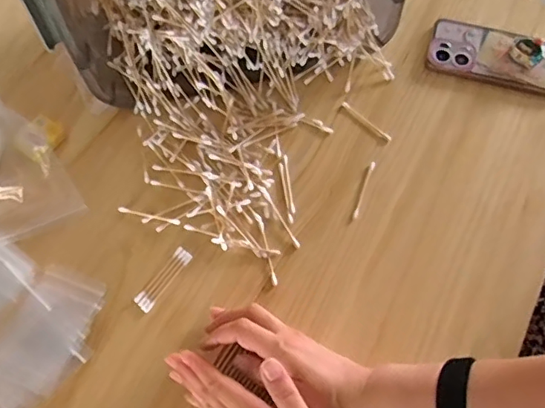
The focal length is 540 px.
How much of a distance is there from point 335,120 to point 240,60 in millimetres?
137

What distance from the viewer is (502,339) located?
530 millimetres

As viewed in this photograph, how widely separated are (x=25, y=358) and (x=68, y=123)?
27.0cm

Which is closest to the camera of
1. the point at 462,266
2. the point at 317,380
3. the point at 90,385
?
the point at 317,380

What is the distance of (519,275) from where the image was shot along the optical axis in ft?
1.850

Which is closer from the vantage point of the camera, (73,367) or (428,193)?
(73,367)

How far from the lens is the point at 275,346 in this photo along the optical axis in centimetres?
45.3

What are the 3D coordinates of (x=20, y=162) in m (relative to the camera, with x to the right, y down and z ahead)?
(-0.281, -0.047, 0.597)

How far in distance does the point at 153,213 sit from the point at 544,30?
1.801 feet

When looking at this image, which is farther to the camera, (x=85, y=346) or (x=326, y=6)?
(x=326, y=6)

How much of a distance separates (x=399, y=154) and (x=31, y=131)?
0.425m

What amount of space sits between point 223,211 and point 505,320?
310 millimetres

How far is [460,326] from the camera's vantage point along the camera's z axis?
1.762 ft

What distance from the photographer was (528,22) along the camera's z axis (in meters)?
0.707

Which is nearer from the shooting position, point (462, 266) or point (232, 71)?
point (462, 266)

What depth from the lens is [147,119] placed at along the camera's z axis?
62.8 centimetres

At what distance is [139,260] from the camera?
0.564 metres

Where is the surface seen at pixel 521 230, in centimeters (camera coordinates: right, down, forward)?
(27.3, 2.9, 58.8)

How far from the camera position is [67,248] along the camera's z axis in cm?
56.4

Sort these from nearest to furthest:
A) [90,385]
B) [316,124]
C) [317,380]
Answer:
[317,380]
[90,385]
[316,124]

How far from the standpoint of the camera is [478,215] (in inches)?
23.33

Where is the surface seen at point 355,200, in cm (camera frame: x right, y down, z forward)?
(9.1, -0.4, 58.9)

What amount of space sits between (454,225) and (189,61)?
355 mm
